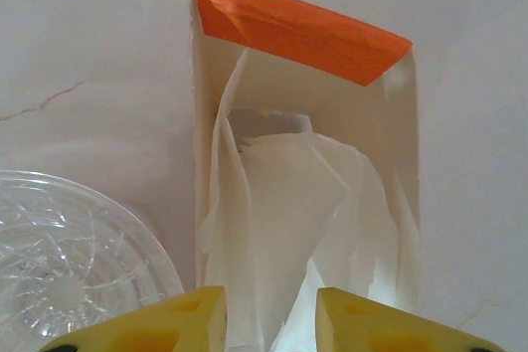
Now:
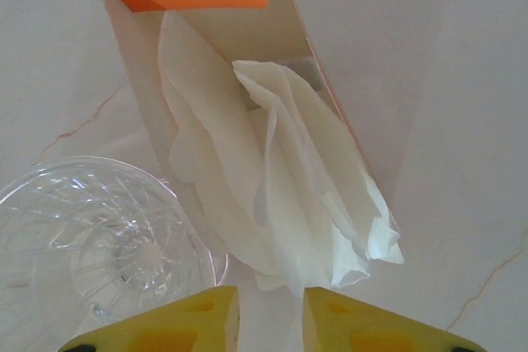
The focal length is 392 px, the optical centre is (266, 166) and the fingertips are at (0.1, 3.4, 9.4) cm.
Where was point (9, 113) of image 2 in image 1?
out of view
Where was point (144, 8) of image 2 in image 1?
[222, 34]
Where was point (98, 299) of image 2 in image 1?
out of view
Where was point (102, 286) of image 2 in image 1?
out of view
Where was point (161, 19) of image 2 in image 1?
[239, 55]
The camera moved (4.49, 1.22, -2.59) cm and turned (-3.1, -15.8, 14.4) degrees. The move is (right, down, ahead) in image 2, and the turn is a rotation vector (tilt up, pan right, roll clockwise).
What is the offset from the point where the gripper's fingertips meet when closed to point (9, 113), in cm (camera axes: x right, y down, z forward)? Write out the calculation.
Same point in image 1: out of view, so can't triangulate
Depth ≈ 24.0 cm
Right of the camera ≈ -15.9 cm
Down from the camera ≈ -3.2 cm
From the fingertips = (right, down, depth) - fingertips = (-15.9, -3.2, 24.0) - (0.1, 3.4, 9.4) = (-16.0, -6.6, 14.6) cm
Between the fingers? no
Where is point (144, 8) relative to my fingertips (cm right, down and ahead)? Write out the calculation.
Same point in image 1: (222, 34)
Lens distortion: small
With the camera's turn undone = (222, 34) rotated by (3.1, 15.8, -14.4) degrees = (295, 12)
Shift in x = 295 - 144 = 151 px
Pixels from centre = 295 - 266 = 29 px
Depth = (focal length · move right - pixels from centre · move ahead) / shift = (392 · 4.49 - 29 · (-2.59)) / 151 = (1760.08 - (-75.11)) / 151 = 1835.19 / 151 = 12.2 cm
Right of the camera = (x - centre x) · depth / focal length = (144 - 266) · 12.2 / 392 = -3.8 cm
Down from the camera = (y - centre y) · depth / focal length = (8 - 166) · 12.2 / 392 = -4.9 cm
From the fingertips = (right, down, depth) - fingertips = (-3.8, -4.9, 12.2) - (0.1, 3.4, 9.4) = (-3.9, -8.3, 2.8) cm
Between the fingers? no
